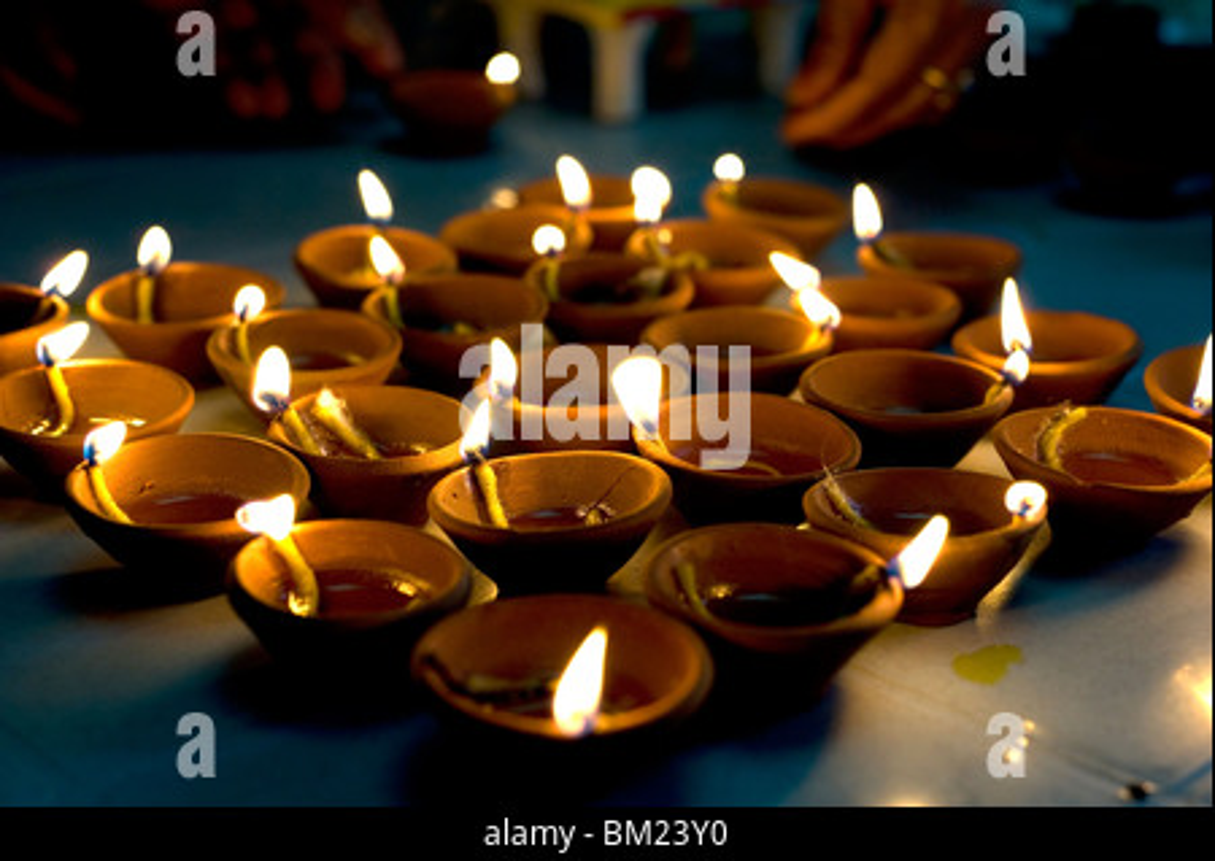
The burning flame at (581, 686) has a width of 0.9 cm.
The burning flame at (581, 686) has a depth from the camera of 49.3 cm.
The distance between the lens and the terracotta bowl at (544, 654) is 53.2 cm.
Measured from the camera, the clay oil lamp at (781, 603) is 55.2 cm away.
